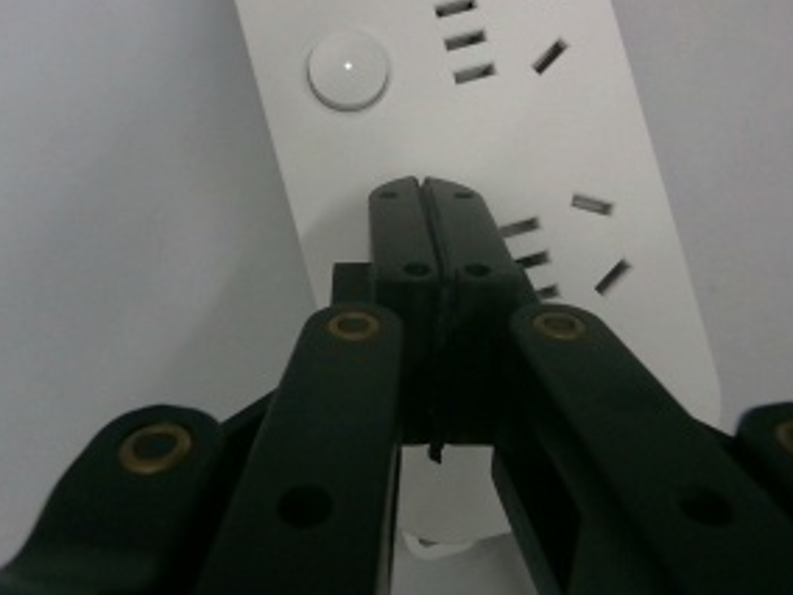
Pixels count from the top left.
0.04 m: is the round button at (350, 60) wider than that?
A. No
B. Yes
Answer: A
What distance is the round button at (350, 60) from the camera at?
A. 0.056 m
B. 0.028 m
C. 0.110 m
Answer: C
